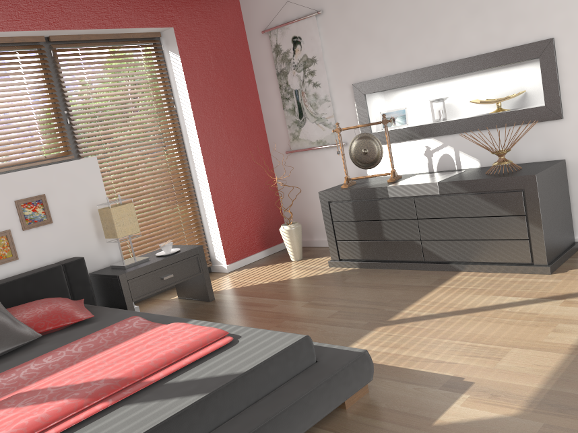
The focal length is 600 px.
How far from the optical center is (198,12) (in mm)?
5122

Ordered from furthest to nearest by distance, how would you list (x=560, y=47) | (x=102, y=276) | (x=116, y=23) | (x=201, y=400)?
1. (x=116, y=23)
2. (x=102, y=276)
3. (x=560, y=47)
4. (x=201, y=400)

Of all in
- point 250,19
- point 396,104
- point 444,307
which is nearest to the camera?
point 444,307

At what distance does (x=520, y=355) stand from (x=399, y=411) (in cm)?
64

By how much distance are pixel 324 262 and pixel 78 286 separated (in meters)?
1.92

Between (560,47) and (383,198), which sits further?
(383,198)

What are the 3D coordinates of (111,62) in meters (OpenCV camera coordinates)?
(-1.38, -1.20, 4.72)

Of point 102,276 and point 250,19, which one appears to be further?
point 250,19

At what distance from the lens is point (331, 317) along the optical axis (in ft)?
11.6

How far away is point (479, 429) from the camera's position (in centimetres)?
208

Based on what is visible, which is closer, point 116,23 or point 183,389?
point 183,389

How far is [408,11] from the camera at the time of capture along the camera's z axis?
14.3 feet

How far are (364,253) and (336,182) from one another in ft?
3.14

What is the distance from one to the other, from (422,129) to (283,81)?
1.44m

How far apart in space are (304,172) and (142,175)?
1.44 meters

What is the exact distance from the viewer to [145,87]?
4.92m

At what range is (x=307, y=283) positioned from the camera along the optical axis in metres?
4.40

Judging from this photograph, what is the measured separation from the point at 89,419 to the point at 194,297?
246cm

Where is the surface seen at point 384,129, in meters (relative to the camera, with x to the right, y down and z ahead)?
(0.77, -0.70, 4.81)

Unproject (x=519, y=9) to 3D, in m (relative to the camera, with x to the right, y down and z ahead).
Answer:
(1.48, -1.33, 3.81)

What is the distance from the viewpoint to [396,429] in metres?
2.19

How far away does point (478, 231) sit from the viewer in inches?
149

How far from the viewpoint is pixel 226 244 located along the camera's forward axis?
17.2ft
